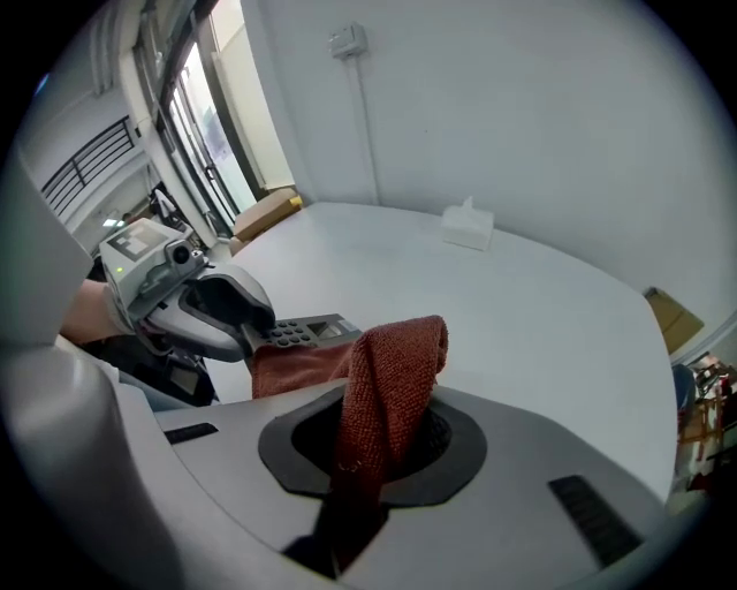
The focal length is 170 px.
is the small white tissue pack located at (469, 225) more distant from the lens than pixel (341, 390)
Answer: yep
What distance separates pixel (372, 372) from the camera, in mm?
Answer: Maybe 71 mm.
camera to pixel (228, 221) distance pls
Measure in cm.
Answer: Approximately 208.1 cm.
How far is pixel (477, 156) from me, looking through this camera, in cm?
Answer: It's 33.3 cm away.
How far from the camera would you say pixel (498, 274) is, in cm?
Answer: 26.8 cm, roughly.
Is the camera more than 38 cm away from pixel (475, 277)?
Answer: nope
